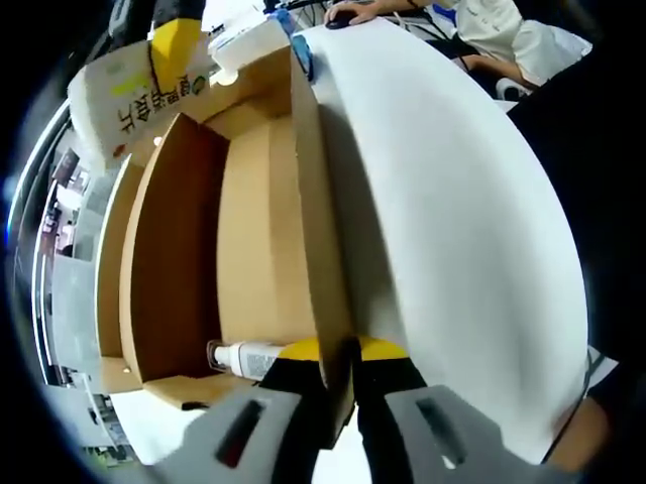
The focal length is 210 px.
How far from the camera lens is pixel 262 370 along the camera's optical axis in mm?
124

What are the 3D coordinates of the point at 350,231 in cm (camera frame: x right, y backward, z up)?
(1.1, -16.9, 1.1)

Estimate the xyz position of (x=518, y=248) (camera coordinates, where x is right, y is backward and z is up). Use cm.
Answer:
(14.8, -12.8, -0.3)

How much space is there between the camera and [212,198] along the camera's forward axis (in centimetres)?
22.0

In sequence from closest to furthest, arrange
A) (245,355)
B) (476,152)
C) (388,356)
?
(388,356), (245,355), (476,152)

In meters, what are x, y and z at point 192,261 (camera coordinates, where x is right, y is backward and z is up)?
(-0.146, -0.180, -0.017)

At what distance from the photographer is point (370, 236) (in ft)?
0.536

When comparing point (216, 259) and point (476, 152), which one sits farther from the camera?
point (216, 259)

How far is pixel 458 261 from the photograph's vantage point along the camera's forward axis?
5.54 inches

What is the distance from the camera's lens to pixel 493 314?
12.3cm

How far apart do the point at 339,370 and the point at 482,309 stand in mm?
114

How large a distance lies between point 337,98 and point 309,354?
0.869ft

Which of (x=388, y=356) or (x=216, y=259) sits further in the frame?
(x=216, y=259)

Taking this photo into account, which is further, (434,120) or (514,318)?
(434,120)

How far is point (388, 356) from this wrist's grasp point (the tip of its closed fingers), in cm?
4.8

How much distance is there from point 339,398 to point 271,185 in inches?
7.48

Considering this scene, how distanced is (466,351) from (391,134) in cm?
20.1

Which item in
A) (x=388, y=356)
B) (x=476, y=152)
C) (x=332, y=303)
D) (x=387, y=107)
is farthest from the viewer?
(x=387, y=107)

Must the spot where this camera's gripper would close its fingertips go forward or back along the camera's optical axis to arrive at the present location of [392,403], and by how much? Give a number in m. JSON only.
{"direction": "back", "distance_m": 0.073}

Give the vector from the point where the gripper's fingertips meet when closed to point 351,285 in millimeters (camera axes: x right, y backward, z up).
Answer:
(13, -32, 20)

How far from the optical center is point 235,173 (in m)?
0.221

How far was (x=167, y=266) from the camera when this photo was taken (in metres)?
0.148

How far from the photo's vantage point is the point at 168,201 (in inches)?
6.24

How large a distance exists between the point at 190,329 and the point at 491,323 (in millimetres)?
257

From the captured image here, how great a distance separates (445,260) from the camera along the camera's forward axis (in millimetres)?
144

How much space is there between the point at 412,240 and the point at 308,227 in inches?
3.55

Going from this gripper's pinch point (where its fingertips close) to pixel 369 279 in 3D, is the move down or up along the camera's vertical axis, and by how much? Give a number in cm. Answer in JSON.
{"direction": "up", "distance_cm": 2.5}
